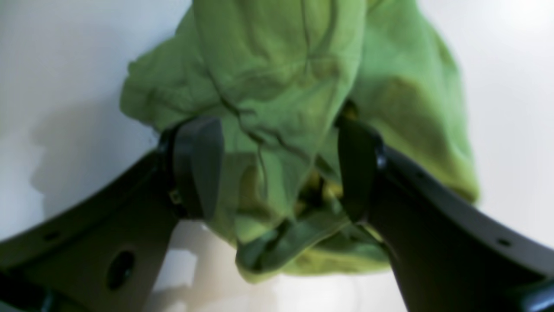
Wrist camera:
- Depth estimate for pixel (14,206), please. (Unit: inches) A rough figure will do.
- 8 inches.
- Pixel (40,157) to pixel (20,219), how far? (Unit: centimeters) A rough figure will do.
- 6 centimeters.
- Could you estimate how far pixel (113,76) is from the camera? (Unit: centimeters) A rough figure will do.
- 20 centimeters.
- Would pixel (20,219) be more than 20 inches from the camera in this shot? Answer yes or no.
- No.
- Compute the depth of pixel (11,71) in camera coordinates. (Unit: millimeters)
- 202 millimeters.
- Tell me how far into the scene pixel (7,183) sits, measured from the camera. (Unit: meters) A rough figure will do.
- 0.20 meters.
